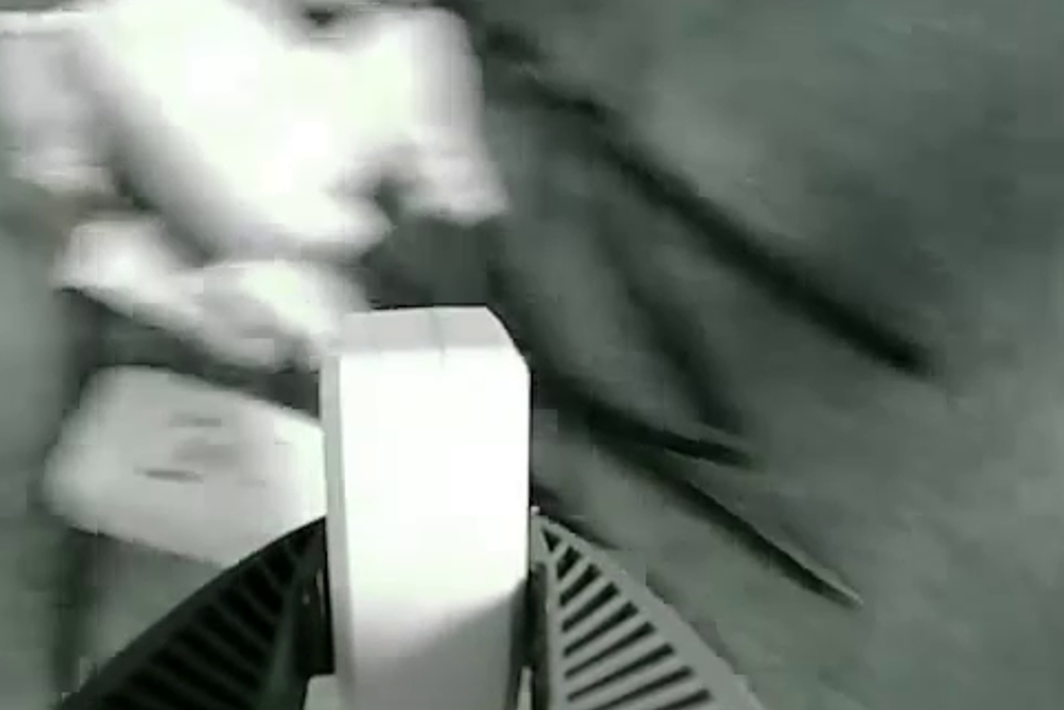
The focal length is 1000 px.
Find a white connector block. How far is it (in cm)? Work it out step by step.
Position in the image: (423, 385)
Endpoints: (328, 549), (527, 549)
Size in pixels = 527 − 328 = 199 px
Real size ≈ 2.3 cm
Depth = focal length × real size / size in pixels = 1000 × 2.3 / 199 = 11.6 cm
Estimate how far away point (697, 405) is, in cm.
20.1
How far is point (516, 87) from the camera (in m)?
0.183
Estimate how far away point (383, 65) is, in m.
0.171
